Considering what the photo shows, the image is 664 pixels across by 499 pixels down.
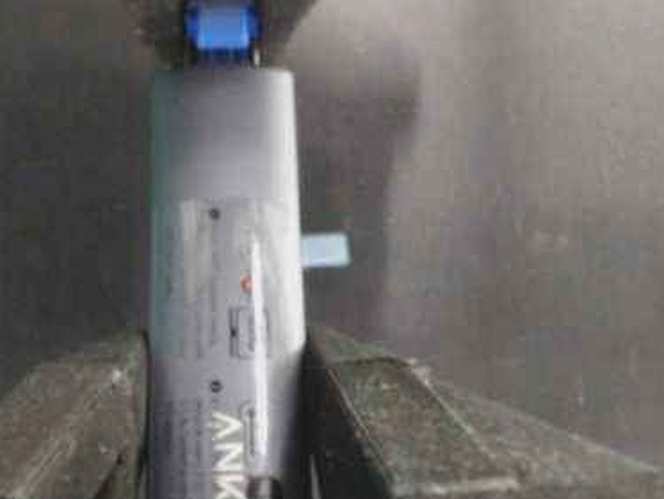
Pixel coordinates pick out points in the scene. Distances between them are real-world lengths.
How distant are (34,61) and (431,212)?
9.4 cm

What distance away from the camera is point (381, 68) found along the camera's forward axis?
25.7 cm

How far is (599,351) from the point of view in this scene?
248 millimetres

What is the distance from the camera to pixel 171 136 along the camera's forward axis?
6.18 inches

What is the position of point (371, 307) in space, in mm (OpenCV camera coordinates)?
(8, 13, 246)

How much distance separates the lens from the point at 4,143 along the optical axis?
0.246 metres

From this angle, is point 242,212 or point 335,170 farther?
point 335,170

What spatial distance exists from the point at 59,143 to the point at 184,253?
0.345ft

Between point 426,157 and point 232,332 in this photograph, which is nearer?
point 232,332

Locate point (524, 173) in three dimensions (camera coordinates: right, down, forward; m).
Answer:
(0.043, -0.017, 0.256)

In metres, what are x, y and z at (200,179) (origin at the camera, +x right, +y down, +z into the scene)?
(-0.018, -0.010, 0.155)

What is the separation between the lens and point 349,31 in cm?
25.7

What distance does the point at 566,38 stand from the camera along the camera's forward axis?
10.28 inches

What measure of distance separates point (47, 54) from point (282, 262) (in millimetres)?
120

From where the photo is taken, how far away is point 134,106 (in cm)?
25.1

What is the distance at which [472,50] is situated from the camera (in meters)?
0.259

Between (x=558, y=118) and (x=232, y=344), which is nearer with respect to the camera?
(x=232, y=344)

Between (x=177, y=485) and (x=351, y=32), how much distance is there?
14.1 centimetres

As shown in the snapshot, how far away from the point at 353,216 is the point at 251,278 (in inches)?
3.97

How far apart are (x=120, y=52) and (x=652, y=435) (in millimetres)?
142

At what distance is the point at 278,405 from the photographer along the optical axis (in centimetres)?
14.7
